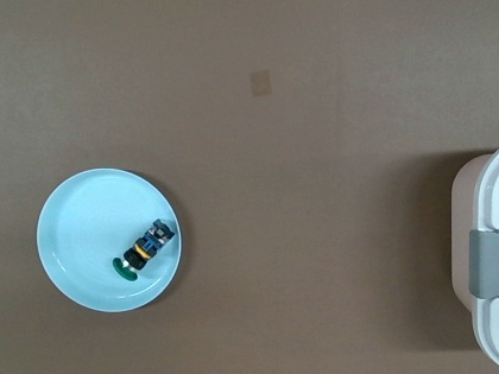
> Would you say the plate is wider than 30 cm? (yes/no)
no
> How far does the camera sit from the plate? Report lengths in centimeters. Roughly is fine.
about 59 cm
